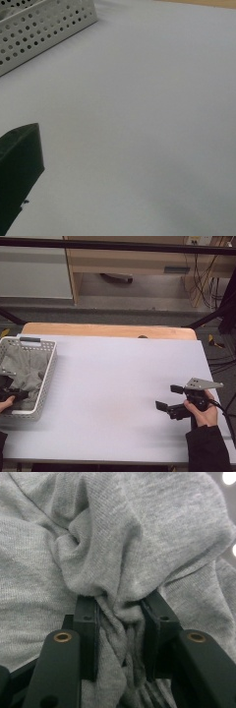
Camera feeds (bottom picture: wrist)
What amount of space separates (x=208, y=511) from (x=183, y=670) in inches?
2.39

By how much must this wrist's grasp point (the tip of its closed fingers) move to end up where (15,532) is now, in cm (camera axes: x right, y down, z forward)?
(-5.9, -4.0, 0.4)

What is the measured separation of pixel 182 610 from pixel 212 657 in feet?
0.13

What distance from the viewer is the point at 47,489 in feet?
0.40

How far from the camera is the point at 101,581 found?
87 mm

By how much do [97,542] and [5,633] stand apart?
0.216 ft

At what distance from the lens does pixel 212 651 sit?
66 mm

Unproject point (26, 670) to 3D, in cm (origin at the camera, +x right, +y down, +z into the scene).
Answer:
(-2.9, 2.6, 6.6)

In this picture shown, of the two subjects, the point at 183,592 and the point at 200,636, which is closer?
the point at 200,636

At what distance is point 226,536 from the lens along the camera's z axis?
0.09 m

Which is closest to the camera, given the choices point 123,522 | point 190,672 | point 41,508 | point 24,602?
point 190,672

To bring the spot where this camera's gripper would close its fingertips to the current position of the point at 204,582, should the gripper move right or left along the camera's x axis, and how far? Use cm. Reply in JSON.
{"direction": "right", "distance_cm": 3.7}

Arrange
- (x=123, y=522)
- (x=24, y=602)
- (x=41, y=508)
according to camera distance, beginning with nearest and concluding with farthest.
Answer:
(x=123, y=522), (x=24, y=602), (x=41, y=508)

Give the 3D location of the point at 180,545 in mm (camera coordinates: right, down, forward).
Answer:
(25, -18, 90)

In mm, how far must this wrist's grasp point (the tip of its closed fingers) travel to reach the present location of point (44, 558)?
48

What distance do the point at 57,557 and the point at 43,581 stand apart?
0.01m

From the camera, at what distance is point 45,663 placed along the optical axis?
0.06m

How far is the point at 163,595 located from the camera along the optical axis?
0.330 ft

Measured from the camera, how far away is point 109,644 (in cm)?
8.8

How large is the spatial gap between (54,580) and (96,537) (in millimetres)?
40

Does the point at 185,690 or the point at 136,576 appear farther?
the point at 136,576

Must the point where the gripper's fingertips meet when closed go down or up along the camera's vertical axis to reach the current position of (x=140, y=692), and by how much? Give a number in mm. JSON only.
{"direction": "down", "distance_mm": 37}

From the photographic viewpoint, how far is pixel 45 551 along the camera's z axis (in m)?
0.12

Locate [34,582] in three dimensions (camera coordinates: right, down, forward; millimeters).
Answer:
(-45, -4, 111)

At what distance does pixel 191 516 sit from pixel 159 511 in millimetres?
13

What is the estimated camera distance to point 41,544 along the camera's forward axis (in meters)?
0.12

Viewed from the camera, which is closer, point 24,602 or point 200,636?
point 200,636
